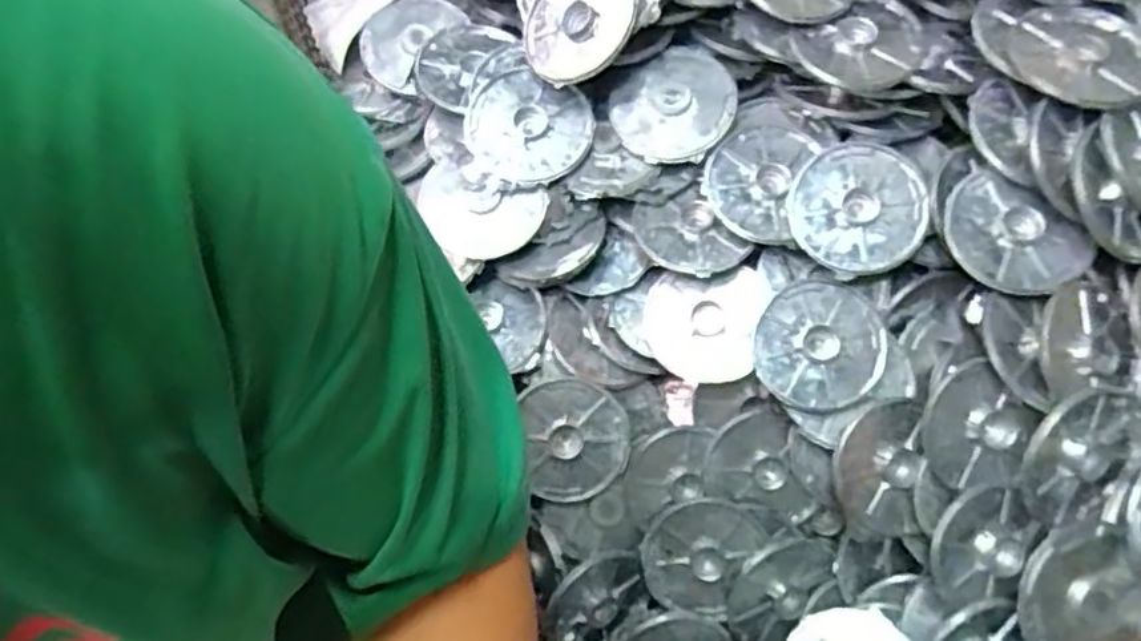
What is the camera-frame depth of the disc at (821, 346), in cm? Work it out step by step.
Edges: (754, 346), (887, 346)
Real size parallel to the image plane ≈ 14.3 cm
Apparent size = 887 - 754 = 133 px
Focal length ≈ 780 px
Depth = focal length · real size / apparent size = 780 · 14.3 / 133 = 83.9 cm
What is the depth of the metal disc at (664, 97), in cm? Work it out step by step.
Edges: (607, 105), (737, 105)
Real size parallel to the image plane ≈ 14.6 cm
Apparent size = 737 - 607 = 130 px
Depth = focal length · real size / apparent size = 780 · 14.6 / 130 = 87.6 cm
